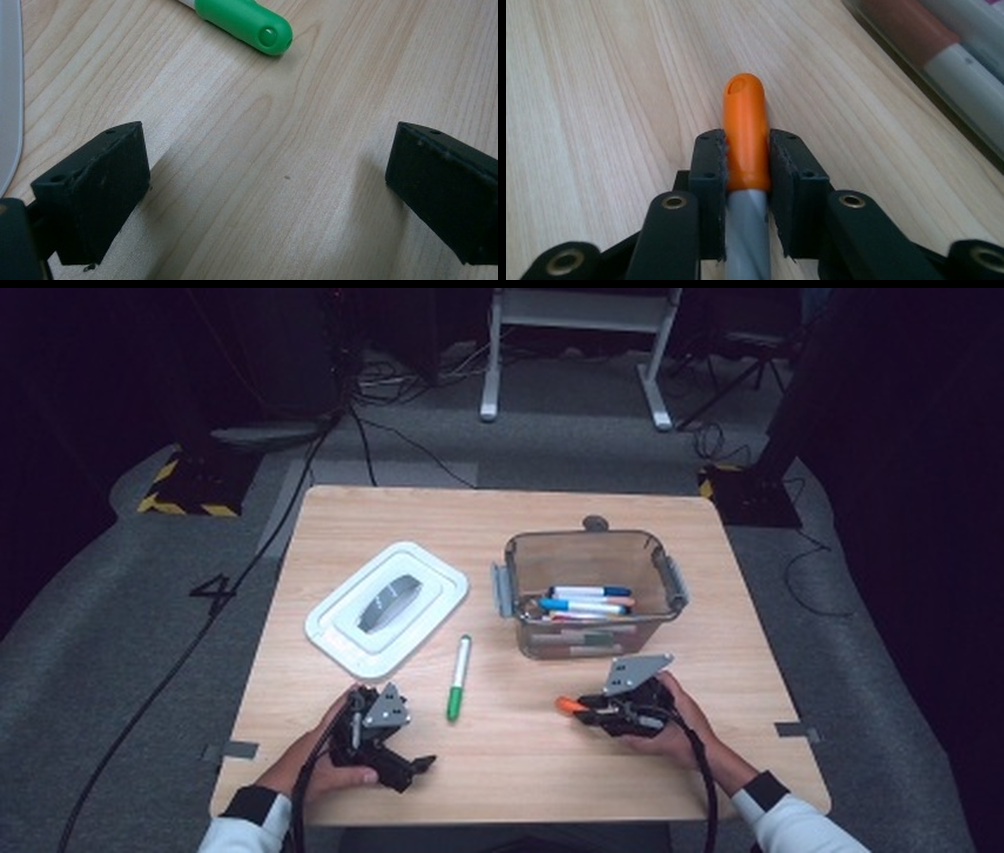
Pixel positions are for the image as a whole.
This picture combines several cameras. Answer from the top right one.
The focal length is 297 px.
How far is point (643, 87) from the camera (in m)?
0.129
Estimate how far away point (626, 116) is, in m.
0.123
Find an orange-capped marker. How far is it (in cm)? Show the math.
Pixel: (744, 122)
Opposite edges: (725, 132), (768, 132)
Span in the image = 768 − 725 = 43 px
Actual span ≈ 1.3 cm
Distance from the camera = focal length × actual span / span in the image = 297 × 1.3 / 43 = 9.0 cm
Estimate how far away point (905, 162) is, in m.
0.116
